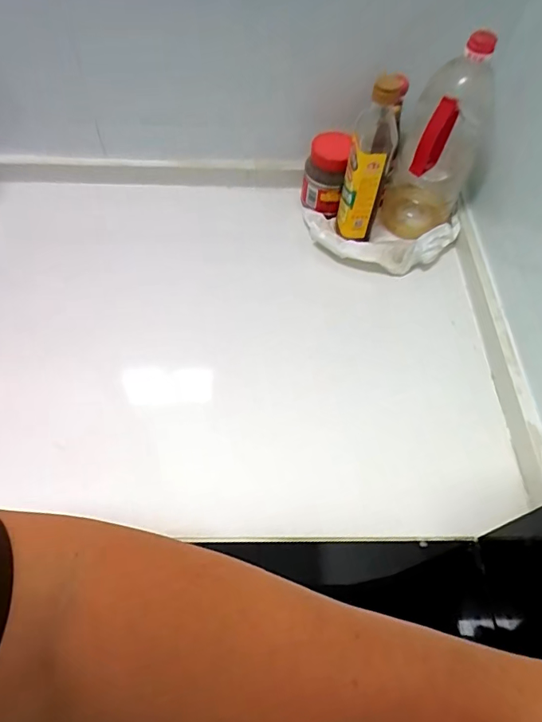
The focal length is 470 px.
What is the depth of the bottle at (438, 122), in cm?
67.7
